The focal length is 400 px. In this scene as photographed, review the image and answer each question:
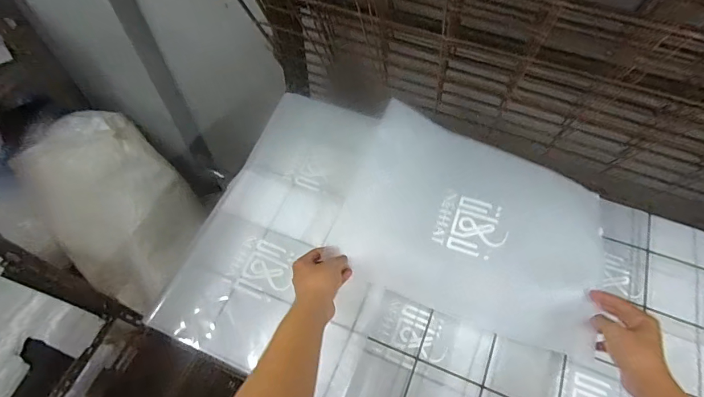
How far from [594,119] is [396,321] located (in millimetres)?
430

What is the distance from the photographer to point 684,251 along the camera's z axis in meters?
0.670

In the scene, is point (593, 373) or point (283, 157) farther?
point (283, 157)

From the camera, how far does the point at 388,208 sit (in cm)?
66.3

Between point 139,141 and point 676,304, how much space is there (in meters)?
1.296

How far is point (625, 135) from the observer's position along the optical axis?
0.609 m

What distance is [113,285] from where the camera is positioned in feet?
3.816

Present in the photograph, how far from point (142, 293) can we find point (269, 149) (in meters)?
0.723

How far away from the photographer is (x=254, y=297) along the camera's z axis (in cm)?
63.1

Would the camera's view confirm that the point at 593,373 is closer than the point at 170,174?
Yes

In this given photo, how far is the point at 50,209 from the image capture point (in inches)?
43.12

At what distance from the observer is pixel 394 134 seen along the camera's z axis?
67.5 cm

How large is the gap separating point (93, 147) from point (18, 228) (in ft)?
1.506

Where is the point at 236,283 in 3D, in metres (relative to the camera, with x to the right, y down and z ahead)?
(-0.183, 0.135, 0.639)

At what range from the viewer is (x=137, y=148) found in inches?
45.34

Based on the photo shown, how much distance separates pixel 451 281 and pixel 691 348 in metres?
0.369

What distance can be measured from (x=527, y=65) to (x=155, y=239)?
107.2 cm

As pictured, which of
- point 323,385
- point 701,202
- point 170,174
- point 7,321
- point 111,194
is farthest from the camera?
point 170,174

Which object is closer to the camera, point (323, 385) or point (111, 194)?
point (323, 385)

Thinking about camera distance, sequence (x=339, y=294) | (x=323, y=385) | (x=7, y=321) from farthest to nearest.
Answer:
(x=7, y=321) → (x=339, y=294) → (x=323, y=385)

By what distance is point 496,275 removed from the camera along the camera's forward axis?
0.613 metres

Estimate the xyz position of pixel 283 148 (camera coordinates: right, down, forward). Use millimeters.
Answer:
(-131, -97, 776)

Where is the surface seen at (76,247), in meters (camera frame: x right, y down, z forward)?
(-0.767, 0.135, 1.120)
